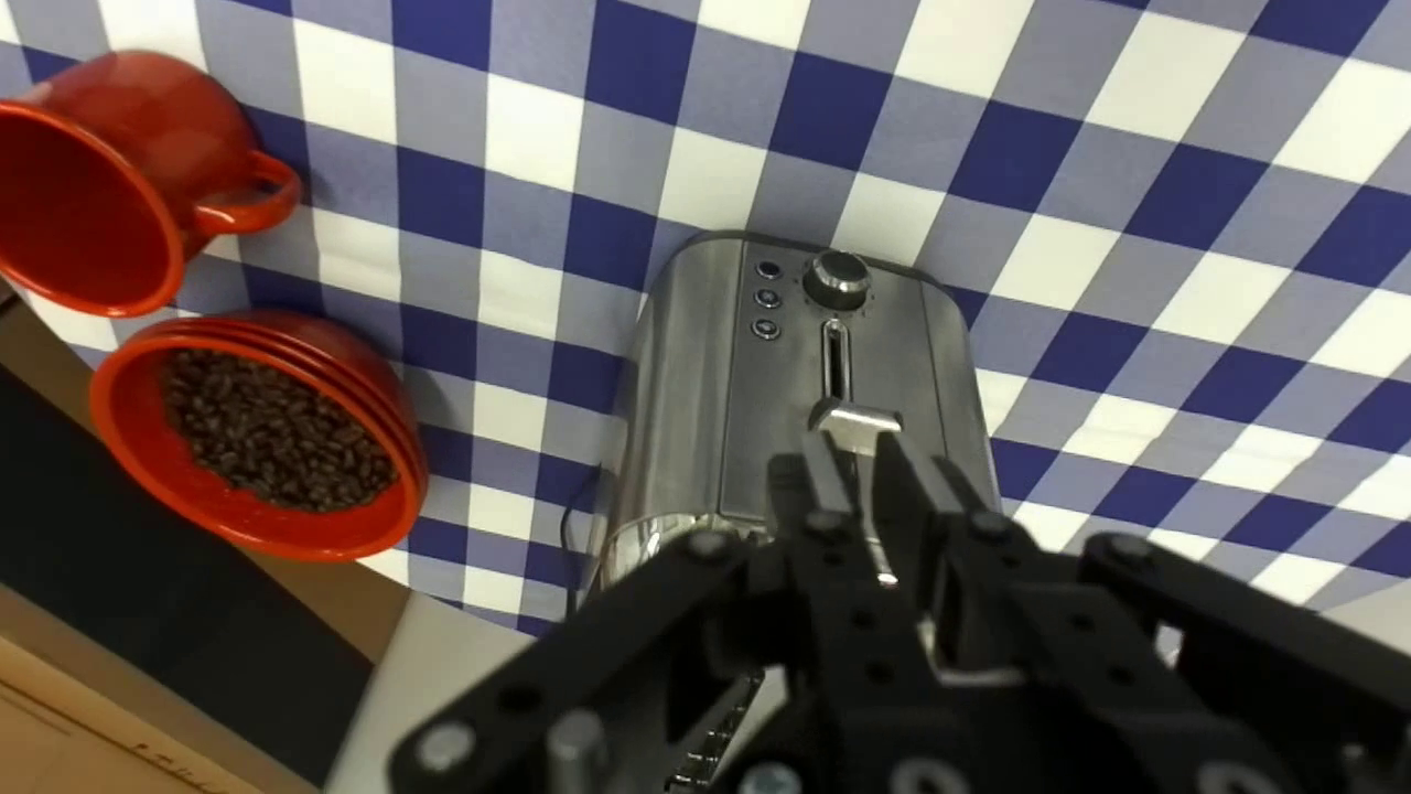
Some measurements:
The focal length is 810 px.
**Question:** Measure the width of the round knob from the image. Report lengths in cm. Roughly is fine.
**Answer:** Approximately 3 centimeters

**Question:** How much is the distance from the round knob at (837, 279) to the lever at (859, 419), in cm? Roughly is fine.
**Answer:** Approximately 8 centimeters

